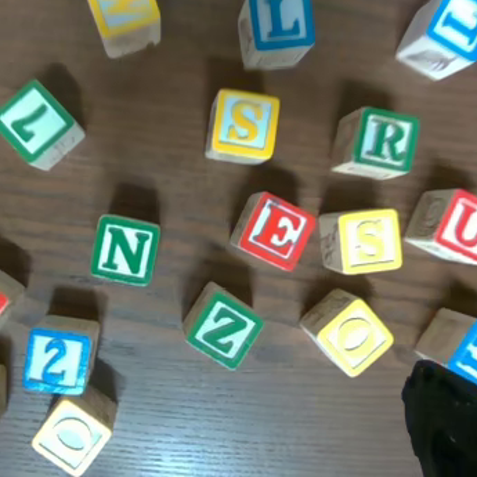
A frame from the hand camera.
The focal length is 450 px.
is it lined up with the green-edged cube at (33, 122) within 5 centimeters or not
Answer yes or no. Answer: no
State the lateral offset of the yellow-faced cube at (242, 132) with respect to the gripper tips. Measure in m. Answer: 0.029 meters to the right to line up with the yellow-faced cube at (242, 132).
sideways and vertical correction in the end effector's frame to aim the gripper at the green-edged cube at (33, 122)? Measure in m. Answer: To line the gripper up with the green-edged cube at (33, 122) in its own frame, it should move 0.070 meters to the left and 0.024 meters up.
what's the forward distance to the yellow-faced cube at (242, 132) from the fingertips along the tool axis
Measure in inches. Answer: 5.7 inches or so.
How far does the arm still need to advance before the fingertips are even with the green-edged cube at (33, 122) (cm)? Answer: About 14.1 centimeters.
